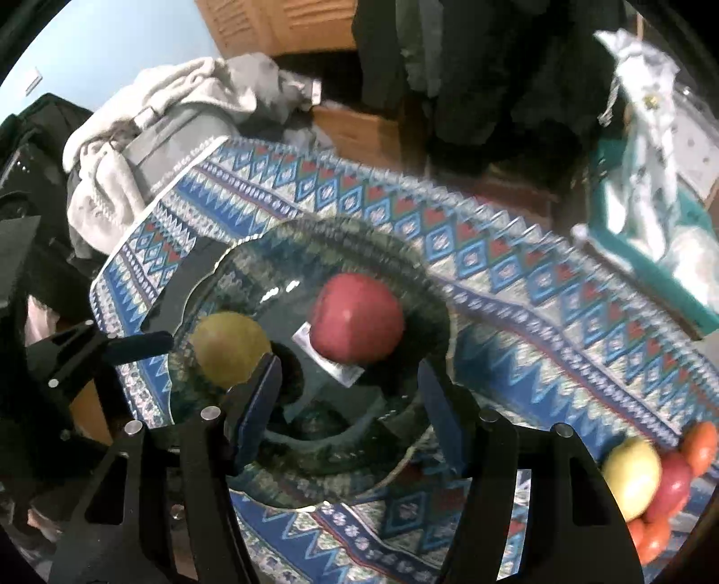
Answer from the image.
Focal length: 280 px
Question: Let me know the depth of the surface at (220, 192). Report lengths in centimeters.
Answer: I'd say 36.9 cm.

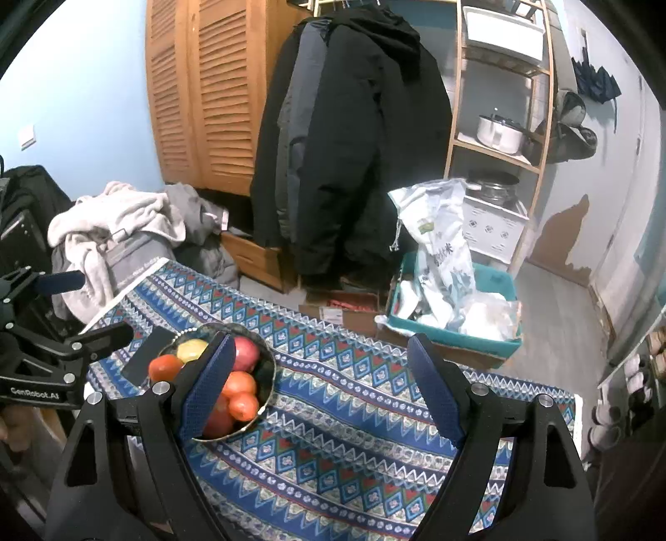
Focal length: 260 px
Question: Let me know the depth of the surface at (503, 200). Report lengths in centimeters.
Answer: I'd say 66.0 cm.

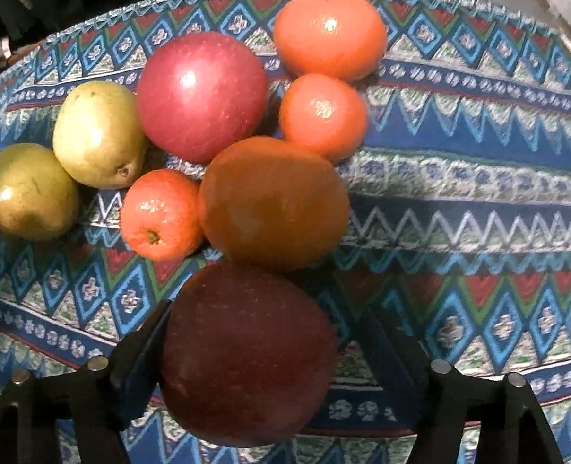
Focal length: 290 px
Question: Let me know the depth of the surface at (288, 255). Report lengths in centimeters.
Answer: I'd say 10.8 cm.

